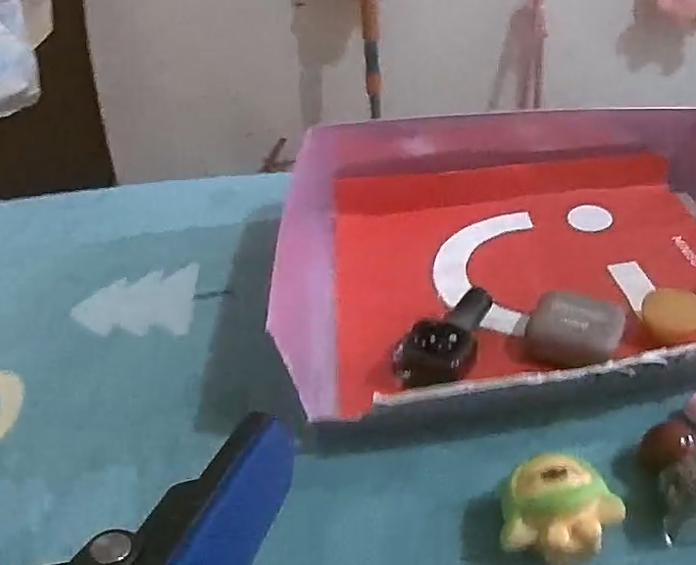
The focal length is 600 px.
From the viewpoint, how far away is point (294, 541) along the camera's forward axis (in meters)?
0.235

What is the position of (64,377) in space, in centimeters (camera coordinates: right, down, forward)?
(-17.3, 5.6, 33.2)

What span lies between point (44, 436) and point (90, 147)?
4.099 ft

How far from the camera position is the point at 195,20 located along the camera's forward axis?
4.236 feet

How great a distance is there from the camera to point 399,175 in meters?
0.429

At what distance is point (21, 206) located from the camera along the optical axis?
53.7 cm

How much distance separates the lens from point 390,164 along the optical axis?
1.406ft

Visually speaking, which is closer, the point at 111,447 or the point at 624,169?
the point at 111,447

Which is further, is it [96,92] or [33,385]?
[96,92]

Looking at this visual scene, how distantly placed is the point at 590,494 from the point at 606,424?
7.1 cm

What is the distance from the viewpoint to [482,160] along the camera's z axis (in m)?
0.426

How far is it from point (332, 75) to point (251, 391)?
1180mm

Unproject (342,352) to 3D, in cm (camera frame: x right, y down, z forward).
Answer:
(-0.3, 3.7, 32.3)

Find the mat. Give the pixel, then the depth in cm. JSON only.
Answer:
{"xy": [24, 514], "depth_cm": 25.3}

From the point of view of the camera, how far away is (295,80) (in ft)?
4.502

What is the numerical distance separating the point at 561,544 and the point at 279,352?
0.130 meters

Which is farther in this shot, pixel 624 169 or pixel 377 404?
pixel 624 169

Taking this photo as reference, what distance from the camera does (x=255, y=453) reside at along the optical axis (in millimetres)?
105
